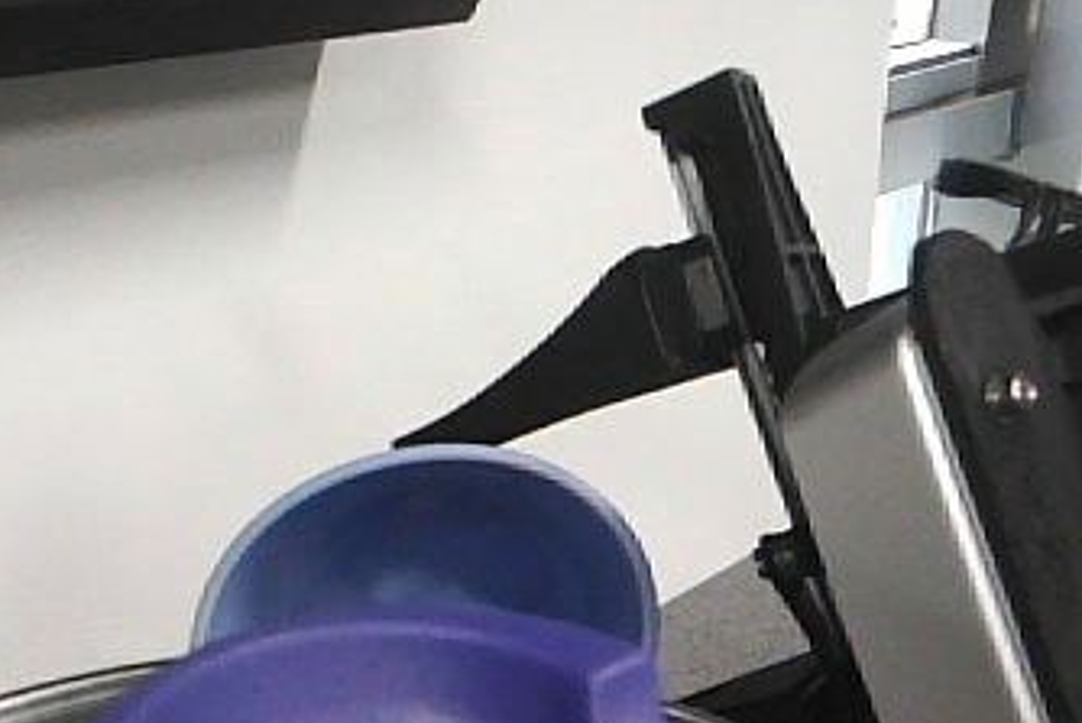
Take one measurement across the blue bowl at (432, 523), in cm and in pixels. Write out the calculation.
Real size ≈ 8.0 cm
Opposite edges: (232, 543), (640, 546)
Size in the image = sqrt((640 - 232)^2 + (546 - 543)^2) = 408 px
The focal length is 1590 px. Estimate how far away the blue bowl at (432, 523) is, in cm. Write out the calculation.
Distance = focal length * real size / size in the image = 1590 * 8.0 / 408 = 31.2 cm
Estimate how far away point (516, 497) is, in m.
0.32
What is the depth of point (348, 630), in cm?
11.4
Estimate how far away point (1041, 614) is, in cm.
21.0
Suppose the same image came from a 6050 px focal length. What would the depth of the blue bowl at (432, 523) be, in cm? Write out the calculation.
Distance = focal length * real size / size in the image = 6050 * 8.0 / 408 = 118.6 cm
